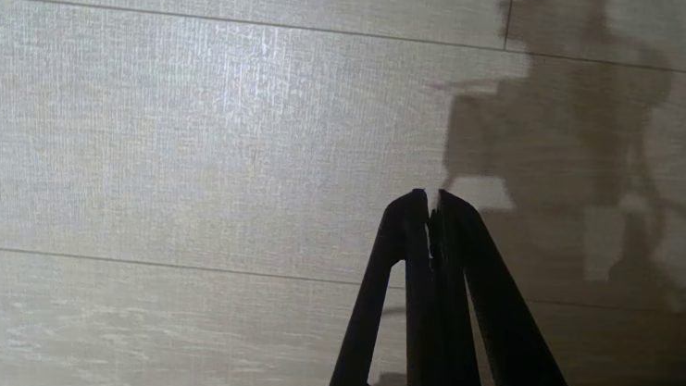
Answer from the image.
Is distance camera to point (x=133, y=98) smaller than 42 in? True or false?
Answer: True
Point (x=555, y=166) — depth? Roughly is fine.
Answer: Roughly 18 in
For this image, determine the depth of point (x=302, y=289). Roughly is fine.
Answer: Roughly 20 in
